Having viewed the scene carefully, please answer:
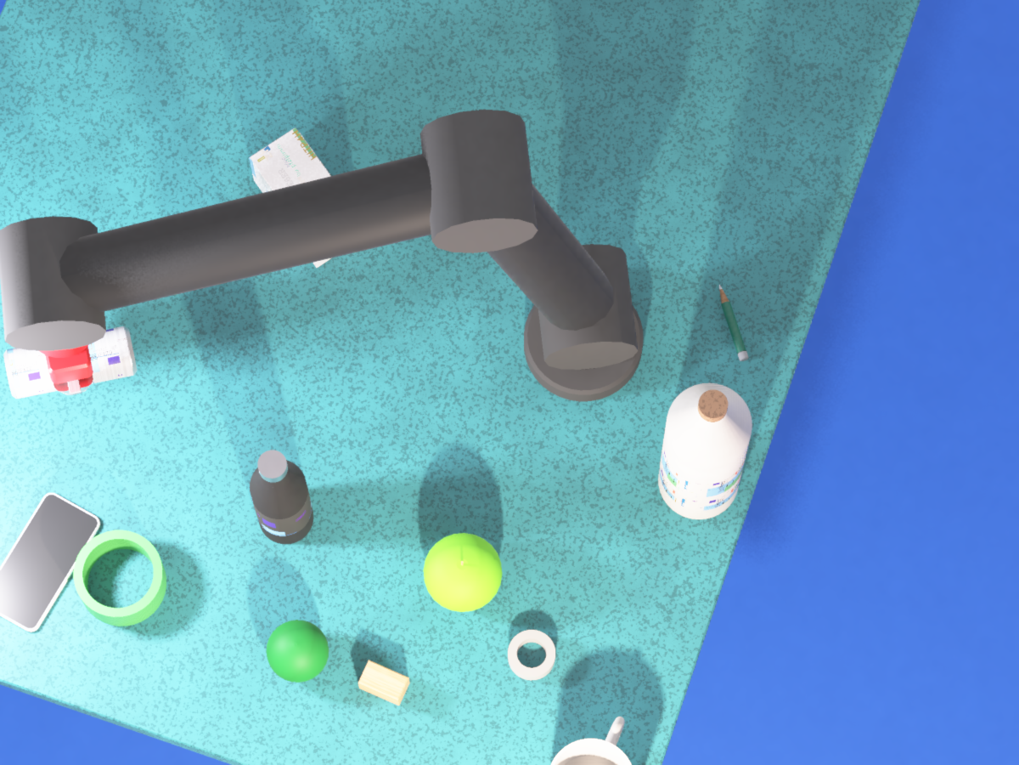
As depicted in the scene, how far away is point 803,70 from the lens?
408.1 cm

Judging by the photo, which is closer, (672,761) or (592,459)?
(592,459)

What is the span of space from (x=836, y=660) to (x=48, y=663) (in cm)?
130.4

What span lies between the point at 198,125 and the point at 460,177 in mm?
757

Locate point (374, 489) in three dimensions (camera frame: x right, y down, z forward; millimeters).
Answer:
(-147, 116, 3951)

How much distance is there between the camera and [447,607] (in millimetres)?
3872

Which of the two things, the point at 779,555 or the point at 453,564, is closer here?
the point at 453,564

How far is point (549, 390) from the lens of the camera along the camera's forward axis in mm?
3972

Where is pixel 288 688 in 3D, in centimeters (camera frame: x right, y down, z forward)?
(-23.7, 32.7, 389.2)

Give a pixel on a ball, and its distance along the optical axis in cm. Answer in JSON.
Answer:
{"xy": [297, 651], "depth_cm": 383.5}

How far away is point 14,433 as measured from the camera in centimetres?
396.9

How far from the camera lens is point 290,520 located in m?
3.839

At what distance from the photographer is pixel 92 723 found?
4792 mm

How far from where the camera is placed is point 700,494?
383.4 cm

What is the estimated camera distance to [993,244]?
4969 mm

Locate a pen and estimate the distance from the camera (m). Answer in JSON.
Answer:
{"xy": [733, 326], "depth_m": 3.989}

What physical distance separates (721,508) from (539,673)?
0.267 m

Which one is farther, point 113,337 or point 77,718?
point 77,718

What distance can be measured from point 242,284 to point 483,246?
633mm
